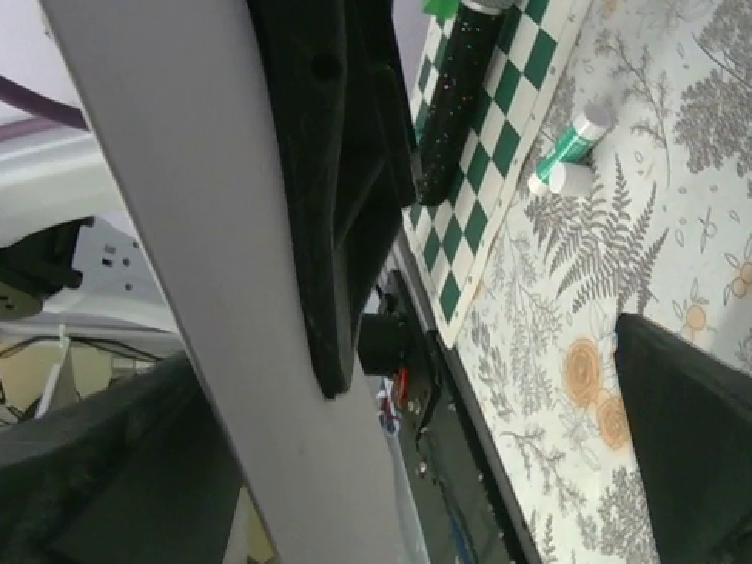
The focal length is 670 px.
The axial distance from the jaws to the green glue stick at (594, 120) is 22.3 cm.
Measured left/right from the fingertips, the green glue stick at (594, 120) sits 8.8 cm right.
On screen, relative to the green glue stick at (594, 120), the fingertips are lower.
